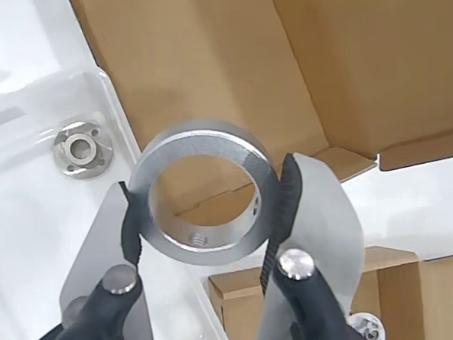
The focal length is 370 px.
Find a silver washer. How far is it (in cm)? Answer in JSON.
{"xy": [81, 148], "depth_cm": 35.1}
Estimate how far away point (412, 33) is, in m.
0.27
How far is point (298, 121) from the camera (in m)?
0.40
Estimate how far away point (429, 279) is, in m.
0.36
